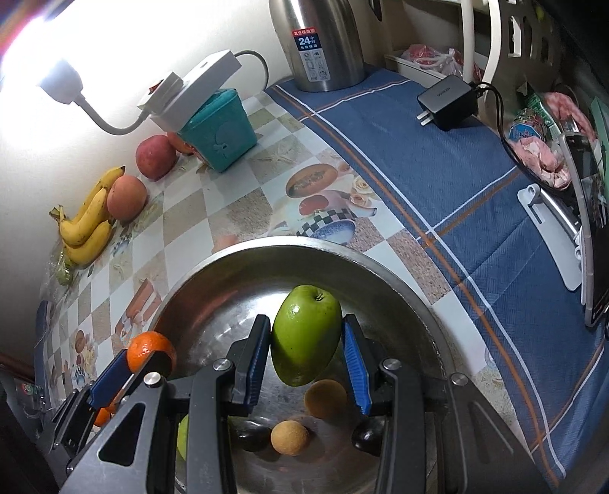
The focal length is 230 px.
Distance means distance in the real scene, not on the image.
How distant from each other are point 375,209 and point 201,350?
0.633ft

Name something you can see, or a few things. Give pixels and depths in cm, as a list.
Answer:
- bowl [297, 245]: 15.6 cm
- mandarin [150, 352]: 12.7 cm
- green apple [306, 334]: 10.3 cm

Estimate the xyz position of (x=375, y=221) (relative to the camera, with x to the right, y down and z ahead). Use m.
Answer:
(0.059, -0.033, 0.184)

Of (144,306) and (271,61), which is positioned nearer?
(144,306)

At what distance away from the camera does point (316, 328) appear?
0.341ft

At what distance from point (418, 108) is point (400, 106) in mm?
24

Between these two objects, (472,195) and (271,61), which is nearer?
(472,195)

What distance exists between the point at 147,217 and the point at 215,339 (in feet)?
0.756

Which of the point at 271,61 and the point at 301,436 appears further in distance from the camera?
the point at 271,61

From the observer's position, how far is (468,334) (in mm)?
127

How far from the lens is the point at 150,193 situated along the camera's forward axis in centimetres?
31.5

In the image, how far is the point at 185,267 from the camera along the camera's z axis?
0.219m

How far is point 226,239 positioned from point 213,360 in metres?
0.113

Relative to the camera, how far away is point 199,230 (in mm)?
235

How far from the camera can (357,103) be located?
0.865ft

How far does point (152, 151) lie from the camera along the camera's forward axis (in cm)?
28.5

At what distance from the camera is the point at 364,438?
0.105m

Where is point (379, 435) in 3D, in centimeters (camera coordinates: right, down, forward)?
(4.4, 10.2, 10.3)
